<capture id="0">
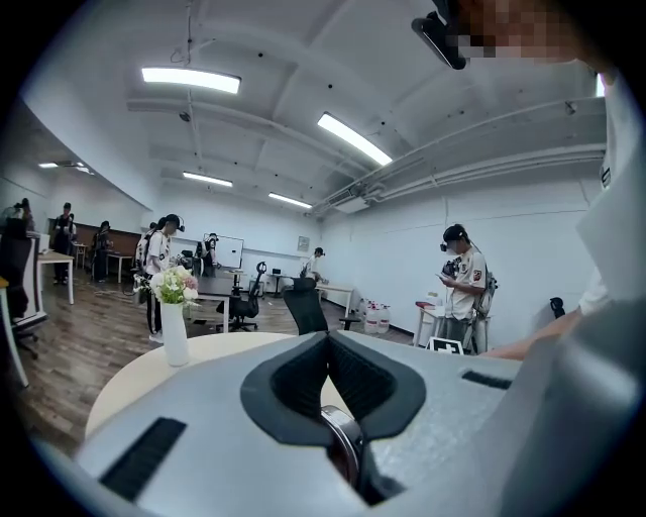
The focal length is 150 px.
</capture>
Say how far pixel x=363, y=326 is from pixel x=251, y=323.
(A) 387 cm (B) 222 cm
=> B
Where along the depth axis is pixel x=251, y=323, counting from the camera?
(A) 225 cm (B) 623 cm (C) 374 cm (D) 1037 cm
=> A
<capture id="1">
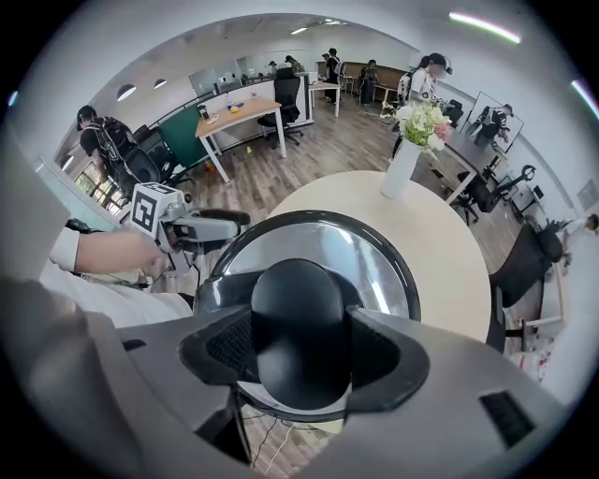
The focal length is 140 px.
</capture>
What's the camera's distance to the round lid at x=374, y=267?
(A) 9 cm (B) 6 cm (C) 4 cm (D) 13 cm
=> D
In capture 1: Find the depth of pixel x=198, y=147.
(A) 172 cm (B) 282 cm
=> A
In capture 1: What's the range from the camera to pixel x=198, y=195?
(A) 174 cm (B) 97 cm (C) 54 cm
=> A
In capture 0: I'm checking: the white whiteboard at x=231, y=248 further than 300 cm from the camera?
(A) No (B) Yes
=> B
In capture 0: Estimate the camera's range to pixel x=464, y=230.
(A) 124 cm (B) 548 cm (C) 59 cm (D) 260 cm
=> A
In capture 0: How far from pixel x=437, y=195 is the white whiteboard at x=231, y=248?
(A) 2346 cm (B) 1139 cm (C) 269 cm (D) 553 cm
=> D
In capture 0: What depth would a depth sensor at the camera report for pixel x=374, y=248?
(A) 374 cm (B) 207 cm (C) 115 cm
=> A
